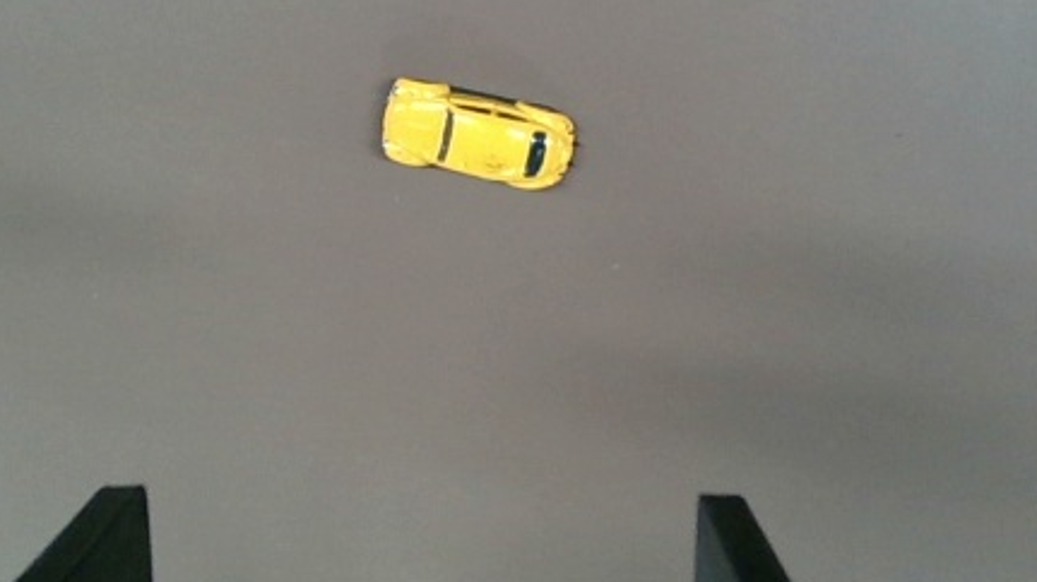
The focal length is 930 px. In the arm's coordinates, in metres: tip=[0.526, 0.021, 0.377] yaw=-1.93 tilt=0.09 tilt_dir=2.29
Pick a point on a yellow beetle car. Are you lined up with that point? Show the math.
Yellow beetle car: at (520, 145)
Going straight down, the gripper lands at: (493, 159)
Offset right in the image ≈ 0.015 m
Offset up in the image ≈ 0.007 m
Image right, in the arm's axes = (cos(yaw), sin(yaw)) = (cos(-1.93), sin(-1.93)) = (-0.352, -0.936)
Image up, in the arm's axes = (-sin(yaw), cos(yaw)) = (0.936, -0.352)
Move = offset right × image right + offset up × image up = 0.015 × (-0.352, -0.936) + 0.007 × (0.936, -0.352) = (0.001, -0.017) m
Target = tip + move = (0.526, 0.021) + (0.001, -0.017) = (0.527, 0.004) m
Distance to move = √(0.001² + (-0.017)²) = 0.017 m
Lined up (within 0.02 m)? 0.017 < 0.02, so yes
